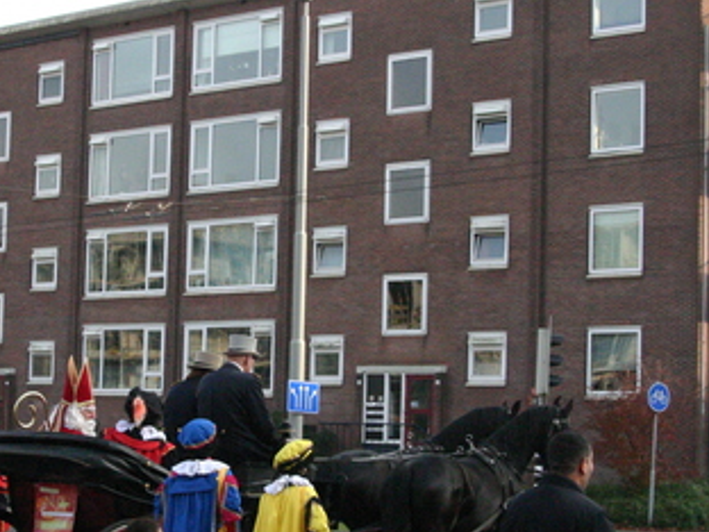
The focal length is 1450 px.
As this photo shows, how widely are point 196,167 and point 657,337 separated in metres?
14.9

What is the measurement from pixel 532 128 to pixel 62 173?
16007 mm

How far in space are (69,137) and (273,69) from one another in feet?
25.5

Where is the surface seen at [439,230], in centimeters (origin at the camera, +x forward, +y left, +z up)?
(3785, -217, 90)

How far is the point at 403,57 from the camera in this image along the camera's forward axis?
38948 millimetres

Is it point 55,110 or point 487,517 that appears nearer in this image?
point 487,517

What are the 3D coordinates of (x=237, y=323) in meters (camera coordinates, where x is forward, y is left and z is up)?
(41.21, 3.32, -1.64)

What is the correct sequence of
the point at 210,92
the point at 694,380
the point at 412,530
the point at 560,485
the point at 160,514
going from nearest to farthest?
the point at 560,485 < the point at 160,514 < the point at 412,530 < the point at 694,380 < the point at 210,92

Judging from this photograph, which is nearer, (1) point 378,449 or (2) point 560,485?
(2) point 560,485

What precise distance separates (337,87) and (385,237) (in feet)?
15.0

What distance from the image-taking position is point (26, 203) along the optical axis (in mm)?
45845

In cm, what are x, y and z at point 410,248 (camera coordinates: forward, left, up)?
(3827, -143, 44)

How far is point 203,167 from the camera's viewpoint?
42538 millimetres

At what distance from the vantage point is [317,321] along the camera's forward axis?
39714 mm

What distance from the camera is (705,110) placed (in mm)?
34727

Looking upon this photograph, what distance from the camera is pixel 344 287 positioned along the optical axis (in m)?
39.4

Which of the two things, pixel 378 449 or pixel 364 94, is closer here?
pixel 378 449

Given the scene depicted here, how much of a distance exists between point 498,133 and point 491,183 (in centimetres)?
131

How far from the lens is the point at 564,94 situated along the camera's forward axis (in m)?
36.4

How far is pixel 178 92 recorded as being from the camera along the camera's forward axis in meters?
43.2

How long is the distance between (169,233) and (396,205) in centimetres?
784

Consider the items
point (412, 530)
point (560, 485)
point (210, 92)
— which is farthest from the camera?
point (210, 92)

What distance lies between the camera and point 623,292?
3518 cm
